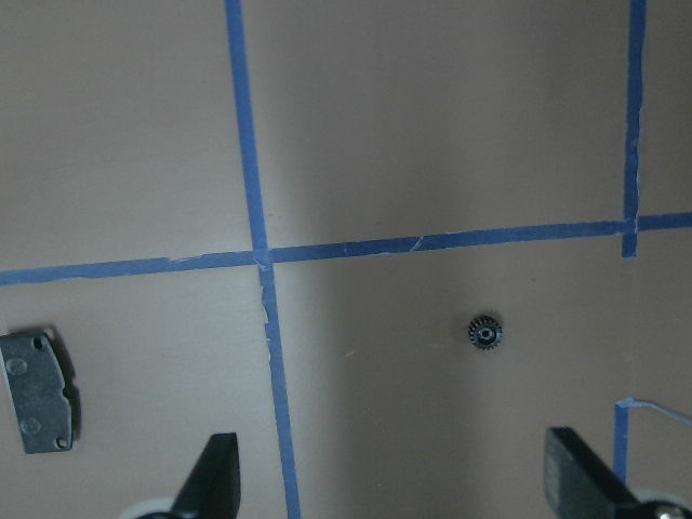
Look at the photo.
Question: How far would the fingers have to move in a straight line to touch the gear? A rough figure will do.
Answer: 19 centimeters

